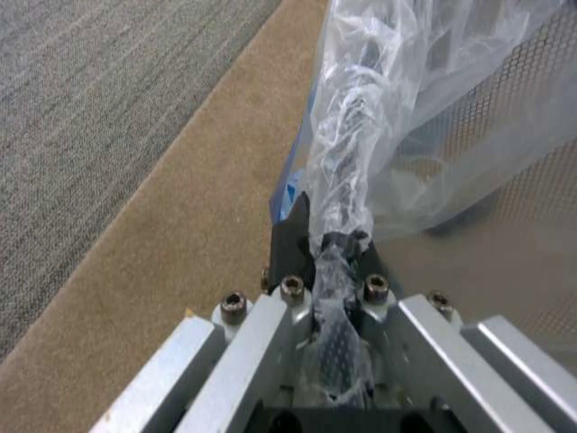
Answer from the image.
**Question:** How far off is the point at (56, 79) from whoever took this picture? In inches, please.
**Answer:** 19.3 in

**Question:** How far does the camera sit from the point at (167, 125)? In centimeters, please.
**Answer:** 50.0 cm

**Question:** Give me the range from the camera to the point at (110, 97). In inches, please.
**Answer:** 19.7 in

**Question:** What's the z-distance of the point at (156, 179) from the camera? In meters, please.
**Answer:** 0.448 m

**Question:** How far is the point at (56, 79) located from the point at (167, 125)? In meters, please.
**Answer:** 0.199 m

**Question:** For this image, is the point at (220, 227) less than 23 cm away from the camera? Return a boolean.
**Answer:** false

